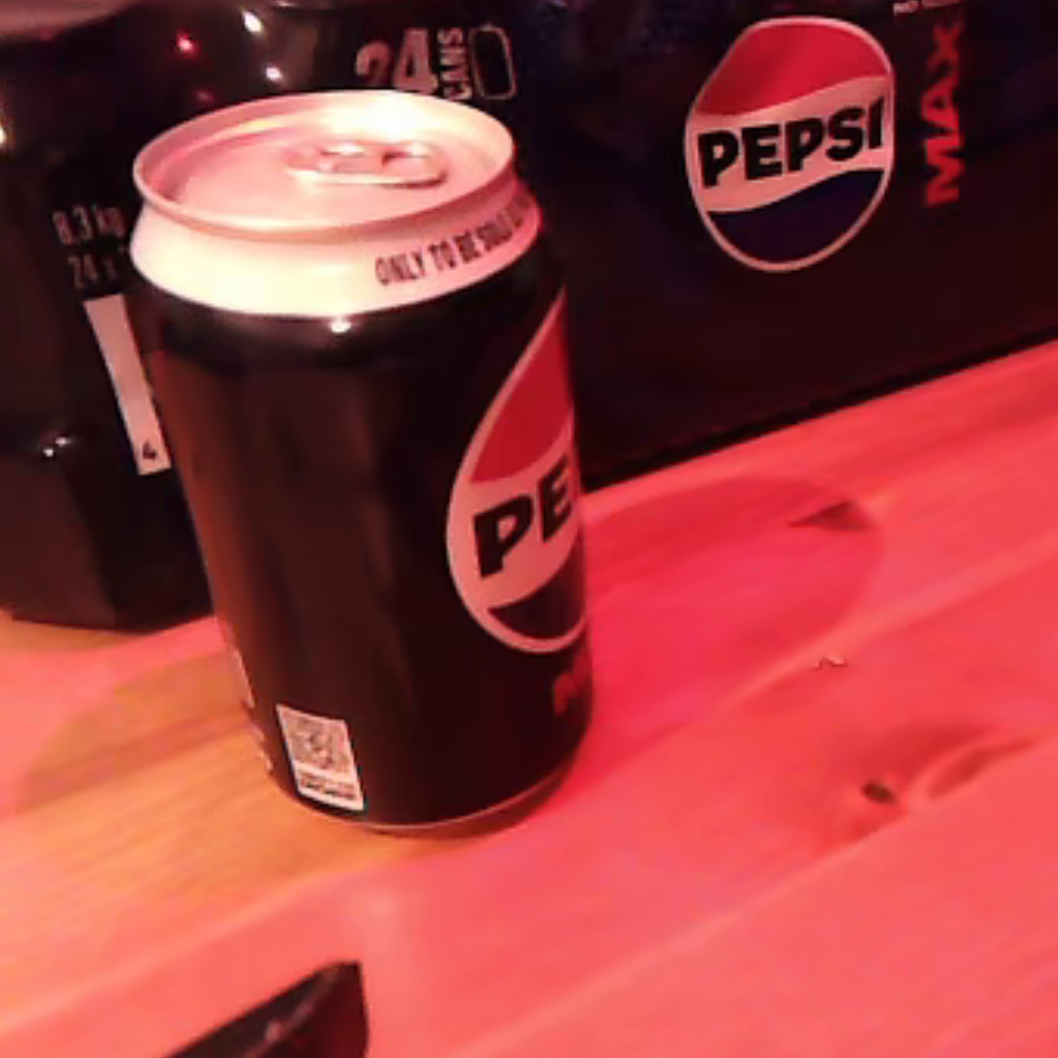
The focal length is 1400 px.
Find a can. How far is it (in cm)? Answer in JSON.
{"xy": [349, 308], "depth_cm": 19.1}
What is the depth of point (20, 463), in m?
0.273
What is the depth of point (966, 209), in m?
0.365
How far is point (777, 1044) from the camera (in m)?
0.224
